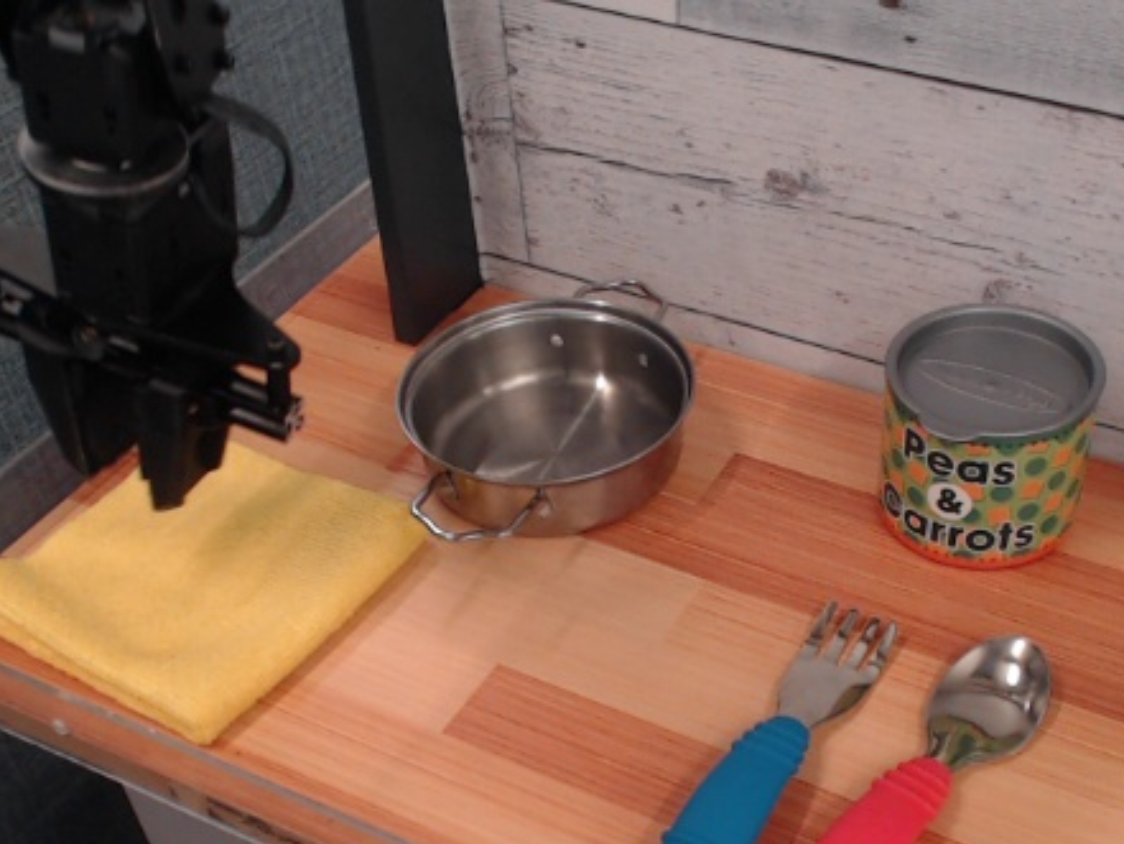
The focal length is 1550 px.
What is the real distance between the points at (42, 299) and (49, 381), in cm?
2.2
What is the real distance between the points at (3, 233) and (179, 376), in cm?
6.6
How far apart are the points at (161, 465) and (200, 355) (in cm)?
3.8
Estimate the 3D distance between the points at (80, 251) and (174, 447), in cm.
6.0
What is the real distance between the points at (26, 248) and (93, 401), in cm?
4.6
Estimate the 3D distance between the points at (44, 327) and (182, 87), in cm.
9.1
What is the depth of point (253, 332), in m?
0.419
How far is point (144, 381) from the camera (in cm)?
43.6
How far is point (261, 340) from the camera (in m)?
0.417
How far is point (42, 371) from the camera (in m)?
0.434
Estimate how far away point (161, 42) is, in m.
0.358
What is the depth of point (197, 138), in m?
0.403
